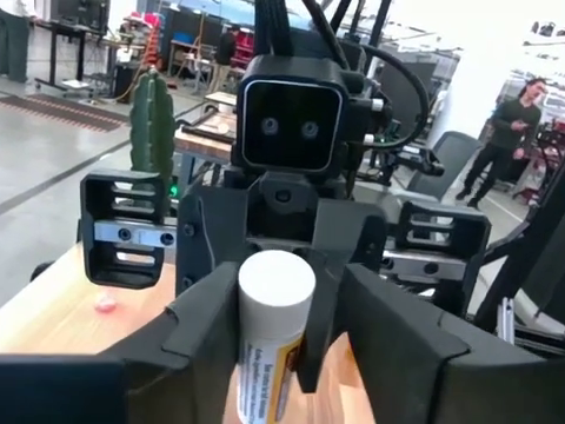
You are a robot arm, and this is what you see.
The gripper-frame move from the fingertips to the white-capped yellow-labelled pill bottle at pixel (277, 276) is 0.6 centimeters to the left, 0.7 centimeters up and 0.9 centimeters back.
